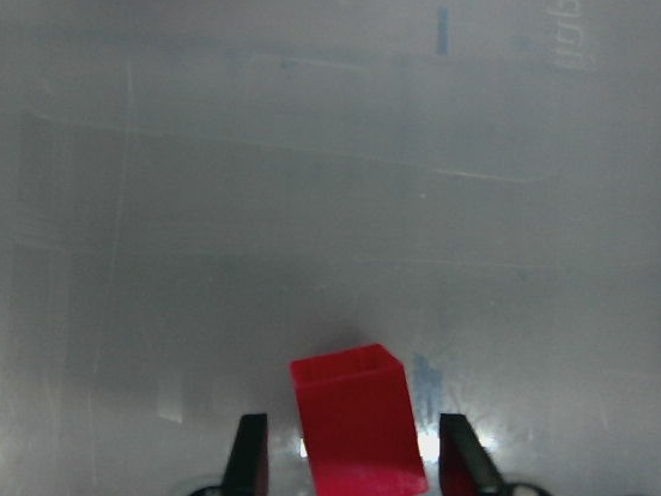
Q: Depth to the spot at column 549, row 124, please.
A: 20.3 cm
Q: What's the depth of the spot at column 219, row 398 in this frame?
A: 18.6 cm
Q: What distance separates the spot at column 186, row 159 from the camera?
A: 18.6 cm
Q: Let me know the depth of the spot at column 641, row 150.
A: 20.7 cm
Q: what is distance of the spot at column 140, row 11 to the camera
A: 18.4 cm
